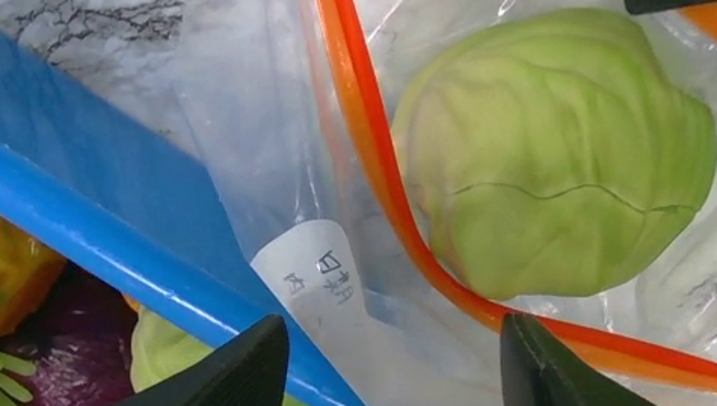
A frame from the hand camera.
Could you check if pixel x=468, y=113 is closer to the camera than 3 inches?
nope

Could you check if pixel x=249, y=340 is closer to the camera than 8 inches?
yep

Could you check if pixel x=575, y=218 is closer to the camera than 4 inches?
nope

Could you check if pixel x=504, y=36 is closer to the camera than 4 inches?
nope

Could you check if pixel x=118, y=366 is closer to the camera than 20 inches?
yep

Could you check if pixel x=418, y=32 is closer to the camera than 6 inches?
nope

